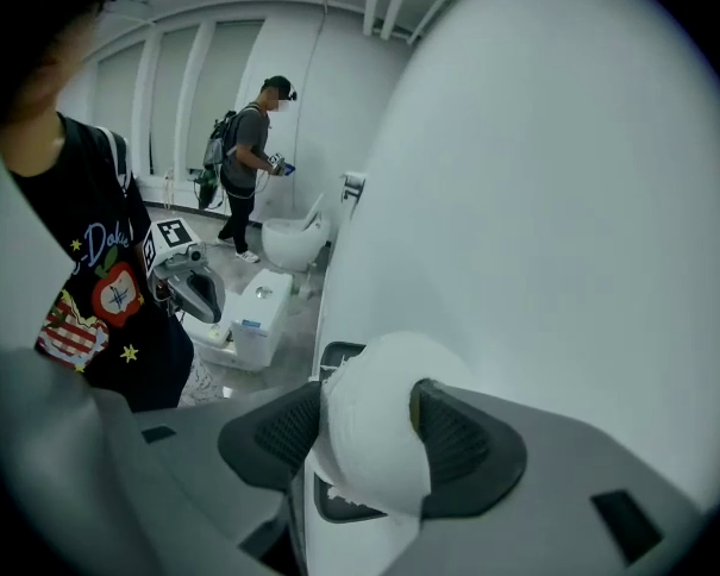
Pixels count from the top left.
How far off is point x=479, y=355 from whoever took this picture?
A: 9.8in
B: 4.8in
=> B
How far does point x=502, y=345 lie from the point of view of this shot?
A: 4.1in
B: 2.7in
=> A
What's the depth to point x=306, y=162?
A: 32.7in
B: 64.1in
=> B
